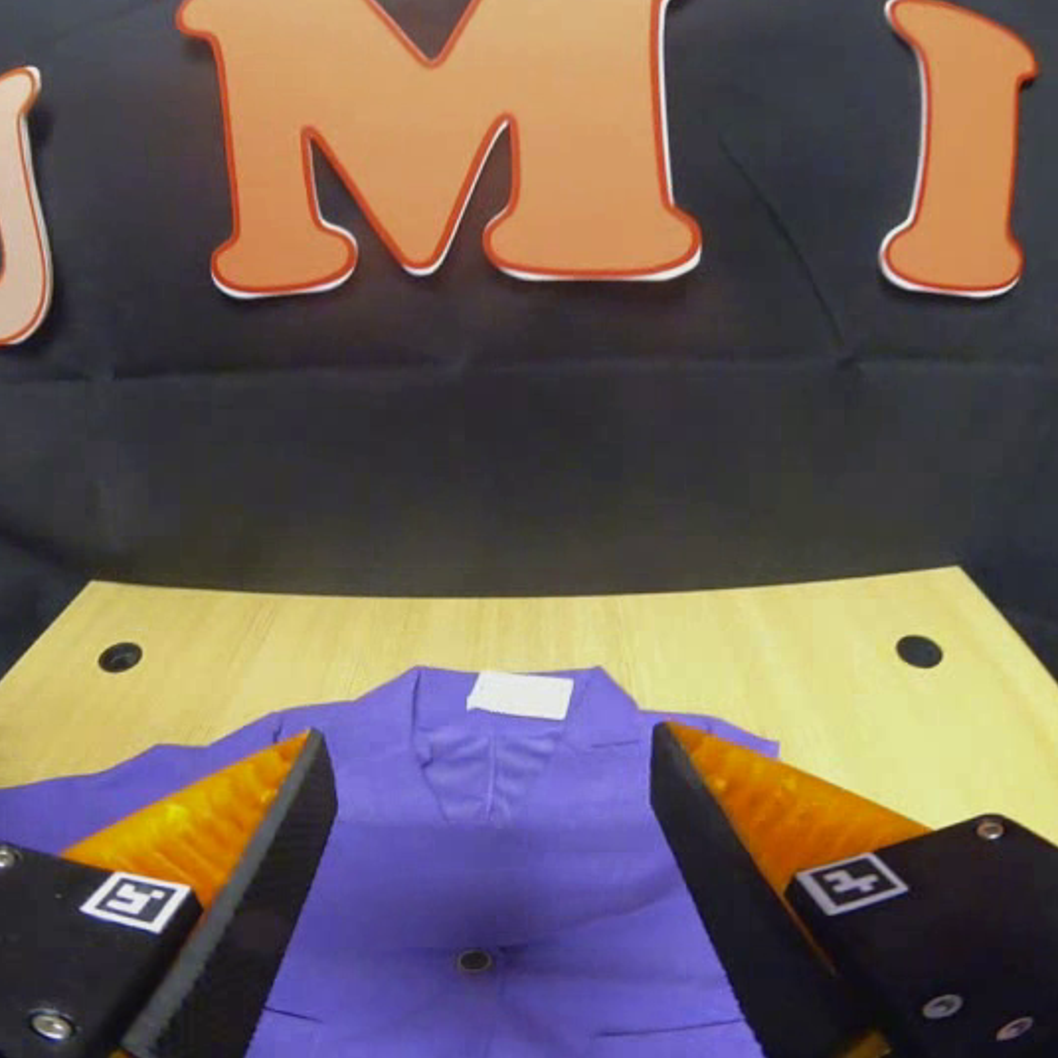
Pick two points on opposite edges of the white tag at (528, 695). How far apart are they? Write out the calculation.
True span ≈ 8.5 cm
Opposite edges: (472, 691), (571, 699)
Apparent span = √((571 − 472)² + (699 − 691)²) = 99 px
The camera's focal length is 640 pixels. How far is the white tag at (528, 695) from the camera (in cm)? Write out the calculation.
Distance from the camera = focal length × true span / apparent span = 640 × 8.5 / 99 = 54.9 cm
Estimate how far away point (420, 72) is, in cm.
33.4
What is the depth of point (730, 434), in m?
0.51
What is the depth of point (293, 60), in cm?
33.0
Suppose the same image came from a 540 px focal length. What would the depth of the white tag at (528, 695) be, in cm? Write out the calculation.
Distance from the camera = focal length × true span / apparent span = 540 × 8.5 / 99 = 46.4 cm
